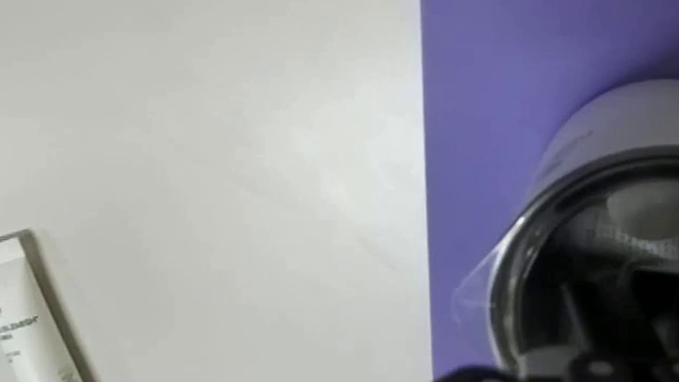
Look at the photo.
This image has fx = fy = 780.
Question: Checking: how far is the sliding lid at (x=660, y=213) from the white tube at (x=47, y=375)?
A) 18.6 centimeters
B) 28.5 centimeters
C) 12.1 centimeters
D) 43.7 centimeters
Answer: B

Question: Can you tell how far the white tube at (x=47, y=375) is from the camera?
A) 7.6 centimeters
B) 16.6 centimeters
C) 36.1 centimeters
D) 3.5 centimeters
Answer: C

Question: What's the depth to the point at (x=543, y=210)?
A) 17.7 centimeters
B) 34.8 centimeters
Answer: A

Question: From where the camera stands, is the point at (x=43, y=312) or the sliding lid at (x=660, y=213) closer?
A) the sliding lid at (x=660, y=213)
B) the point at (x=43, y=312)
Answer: A

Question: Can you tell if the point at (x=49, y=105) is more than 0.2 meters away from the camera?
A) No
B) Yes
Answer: B

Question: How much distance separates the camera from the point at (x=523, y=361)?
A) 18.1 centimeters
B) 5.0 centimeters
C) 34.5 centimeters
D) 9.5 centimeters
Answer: A

